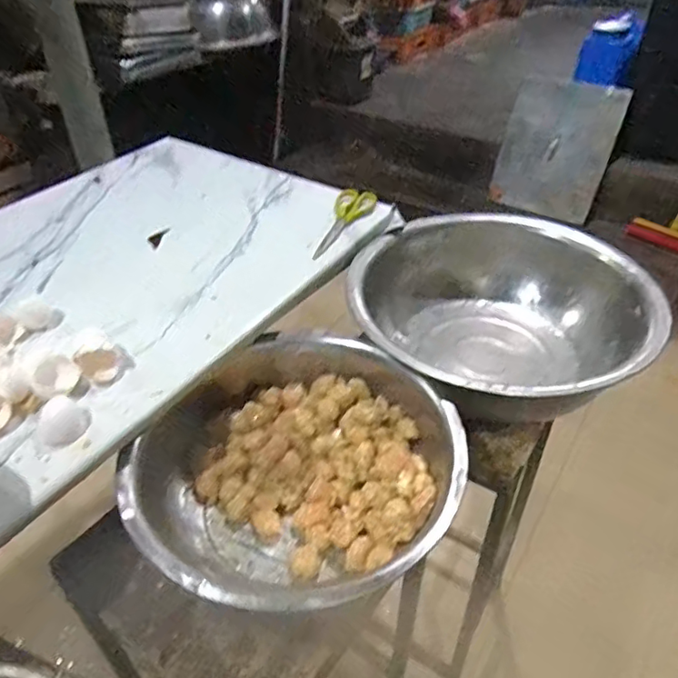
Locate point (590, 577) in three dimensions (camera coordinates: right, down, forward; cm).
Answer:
(62.9, 59.7, 143.7)

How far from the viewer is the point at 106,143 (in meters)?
2.42

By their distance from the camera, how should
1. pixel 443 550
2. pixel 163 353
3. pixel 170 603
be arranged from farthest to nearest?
pixel 443 550, pixel 163 353, pixel 170 603

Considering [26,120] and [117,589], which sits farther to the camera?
[26,120]

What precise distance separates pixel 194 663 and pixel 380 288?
55.9 centimetres

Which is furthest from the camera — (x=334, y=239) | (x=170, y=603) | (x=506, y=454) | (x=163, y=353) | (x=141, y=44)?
(x=141, y=44)

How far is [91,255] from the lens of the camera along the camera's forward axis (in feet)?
2.75

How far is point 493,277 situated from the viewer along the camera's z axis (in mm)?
932

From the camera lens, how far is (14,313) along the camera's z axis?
685mm

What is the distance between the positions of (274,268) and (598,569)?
1.21m

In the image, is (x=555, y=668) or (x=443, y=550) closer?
(x=555, y=668)

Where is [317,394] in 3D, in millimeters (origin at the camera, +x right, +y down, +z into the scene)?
(-27, 71, 728)

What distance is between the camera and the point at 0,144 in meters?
2.20

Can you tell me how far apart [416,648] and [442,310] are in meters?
0.80

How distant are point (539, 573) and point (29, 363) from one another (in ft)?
4.28

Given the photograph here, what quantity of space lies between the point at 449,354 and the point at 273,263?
0.30m

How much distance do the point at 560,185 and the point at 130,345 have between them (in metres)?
2.17

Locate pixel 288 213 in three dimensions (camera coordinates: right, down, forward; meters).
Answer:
(-0.080, -0.200, 0.911)

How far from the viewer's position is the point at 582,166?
233.5 cm

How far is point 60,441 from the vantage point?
55.9 cm

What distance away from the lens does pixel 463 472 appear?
0.58 meters

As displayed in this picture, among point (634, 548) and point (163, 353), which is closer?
point (163, 353)

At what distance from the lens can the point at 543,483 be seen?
5.371 feet
